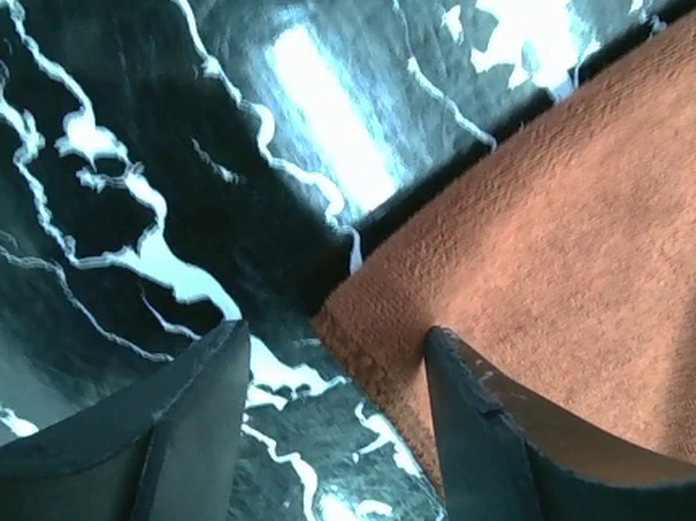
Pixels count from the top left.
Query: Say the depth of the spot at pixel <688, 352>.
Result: approximately 19.3 cm
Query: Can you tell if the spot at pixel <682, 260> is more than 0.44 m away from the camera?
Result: nope
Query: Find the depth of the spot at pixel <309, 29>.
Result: approximately 13.2 cm
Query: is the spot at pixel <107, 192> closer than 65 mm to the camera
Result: nope
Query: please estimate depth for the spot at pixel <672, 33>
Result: approximately 15.4 cm
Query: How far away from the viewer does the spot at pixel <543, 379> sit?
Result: approximately 18.1 cm
